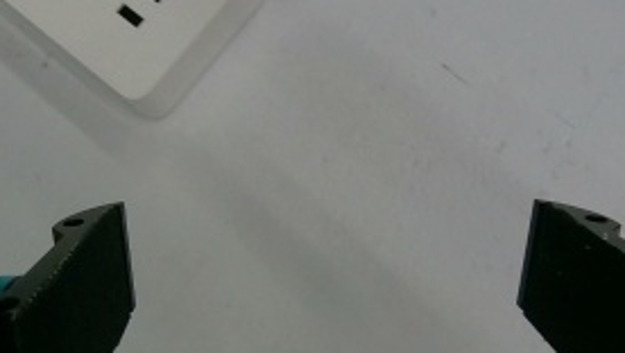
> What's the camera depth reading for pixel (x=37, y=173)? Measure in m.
Depth: 0.223 metres.
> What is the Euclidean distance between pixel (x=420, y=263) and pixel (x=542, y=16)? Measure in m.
They're about 0.128 metres apart.
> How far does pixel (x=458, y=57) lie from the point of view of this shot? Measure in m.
Maybe 0.235 metres.
